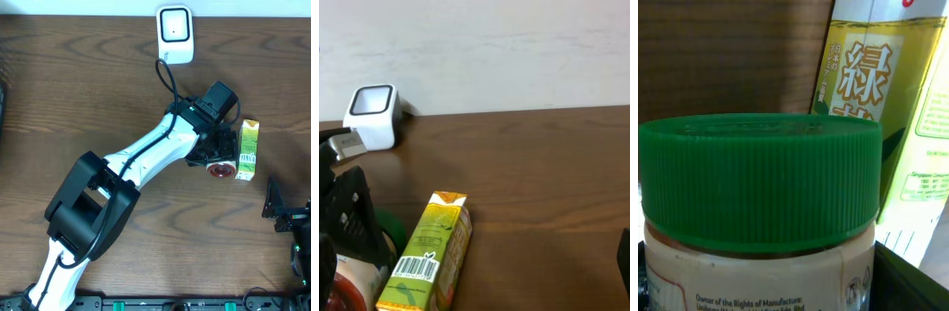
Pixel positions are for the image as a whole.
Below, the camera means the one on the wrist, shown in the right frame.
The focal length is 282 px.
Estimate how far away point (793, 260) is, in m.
0.061
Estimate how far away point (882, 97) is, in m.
0.096
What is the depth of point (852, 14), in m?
0.109
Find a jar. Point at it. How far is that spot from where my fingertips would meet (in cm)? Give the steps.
Where the fingertips would meet: at (752, 255), depth ~ 9.5 cm
Jar: at (760, 199), depth ~ 5.8 cm
Forward = object depth - fingertip depth = 5.8 - 9.5 = -3.7 cm
Right of the fingertips ~ 0.2 cm
Down from the fingertips ~ -2.5 cm
Straight-line distance = sqrt(forward**2 + right**2 + down**2) = sqrt((-3.7)**2 + 0.2**2 + (-2.5)**2) = 4.5 cm
